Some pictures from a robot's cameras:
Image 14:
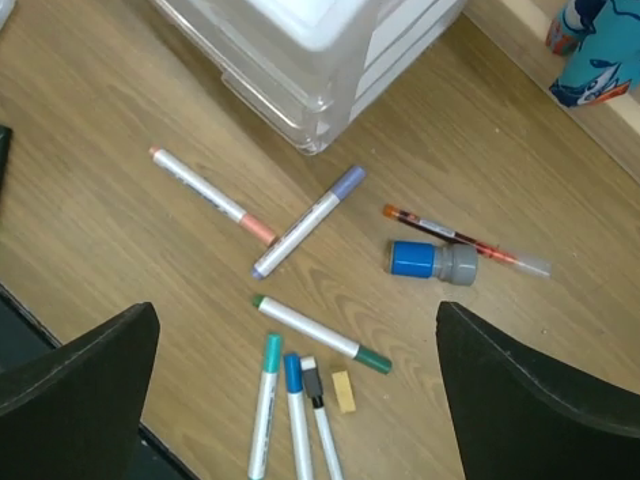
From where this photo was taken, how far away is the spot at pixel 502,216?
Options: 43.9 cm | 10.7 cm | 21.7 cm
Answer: 43.9 cm
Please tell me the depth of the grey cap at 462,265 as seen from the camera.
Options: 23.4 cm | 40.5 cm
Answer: 40.5 cm
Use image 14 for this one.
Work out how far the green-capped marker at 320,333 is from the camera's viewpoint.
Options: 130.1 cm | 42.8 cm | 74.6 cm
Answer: 42.8 cm
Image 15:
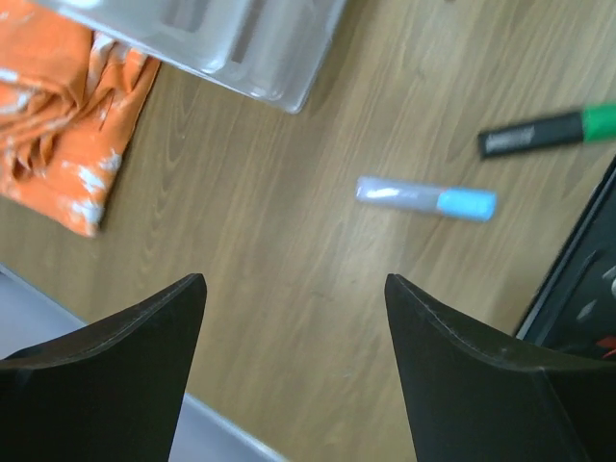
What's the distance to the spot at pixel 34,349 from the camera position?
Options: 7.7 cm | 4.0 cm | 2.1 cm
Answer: 7.7 cm
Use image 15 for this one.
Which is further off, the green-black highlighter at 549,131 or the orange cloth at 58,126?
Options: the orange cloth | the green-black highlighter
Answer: the orange cloth
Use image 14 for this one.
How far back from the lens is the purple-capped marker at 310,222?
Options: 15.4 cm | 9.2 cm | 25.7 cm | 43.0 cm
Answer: 43.0 cm
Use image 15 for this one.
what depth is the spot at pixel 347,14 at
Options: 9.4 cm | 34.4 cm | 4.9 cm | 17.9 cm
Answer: 34.4 cm
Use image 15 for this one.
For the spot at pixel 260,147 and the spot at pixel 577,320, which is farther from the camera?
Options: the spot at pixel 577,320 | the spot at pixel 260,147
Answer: the spot at pixel 260,147
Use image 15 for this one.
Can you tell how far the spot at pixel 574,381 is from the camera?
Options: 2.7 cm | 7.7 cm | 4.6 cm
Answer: 4.6 cm
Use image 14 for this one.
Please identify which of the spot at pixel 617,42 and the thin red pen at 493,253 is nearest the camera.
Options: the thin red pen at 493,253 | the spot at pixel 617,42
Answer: the spot at pixel 617,42
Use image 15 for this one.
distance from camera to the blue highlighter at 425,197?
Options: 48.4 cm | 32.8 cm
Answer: 32.8 cm
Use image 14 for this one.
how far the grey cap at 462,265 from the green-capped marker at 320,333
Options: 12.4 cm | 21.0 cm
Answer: 12.4 cm
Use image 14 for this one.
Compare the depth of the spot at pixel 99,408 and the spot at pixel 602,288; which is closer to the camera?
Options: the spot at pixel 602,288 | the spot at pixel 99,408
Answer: the spot at pixel 99,408
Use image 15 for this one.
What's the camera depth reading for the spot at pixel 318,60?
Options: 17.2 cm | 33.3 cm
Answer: 33.3 cm
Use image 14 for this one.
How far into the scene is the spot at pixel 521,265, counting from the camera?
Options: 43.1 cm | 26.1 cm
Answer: 43.1 cm
